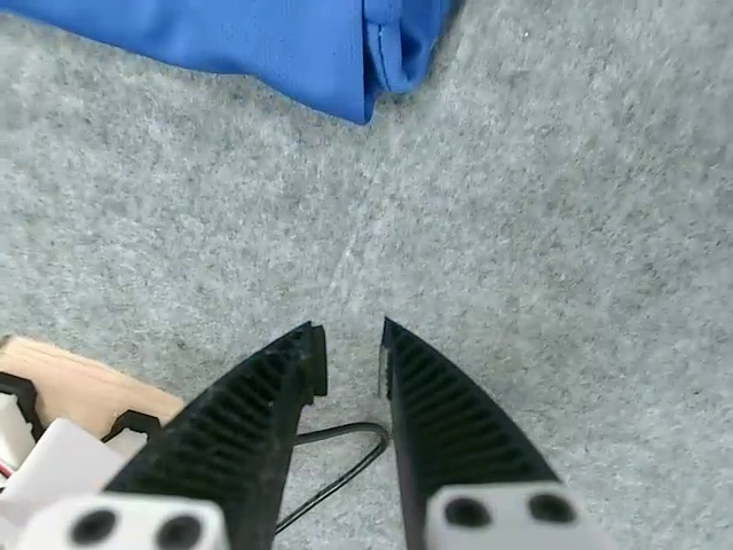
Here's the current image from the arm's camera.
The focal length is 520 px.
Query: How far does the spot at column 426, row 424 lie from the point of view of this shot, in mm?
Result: 97mm
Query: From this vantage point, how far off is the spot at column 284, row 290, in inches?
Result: 7.9in
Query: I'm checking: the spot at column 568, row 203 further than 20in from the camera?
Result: no
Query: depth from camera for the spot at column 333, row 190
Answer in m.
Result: 0.186m
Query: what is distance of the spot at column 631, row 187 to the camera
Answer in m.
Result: 0.187m
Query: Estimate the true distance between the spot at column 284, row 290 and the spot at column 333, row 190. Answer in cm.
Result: 4.4cm
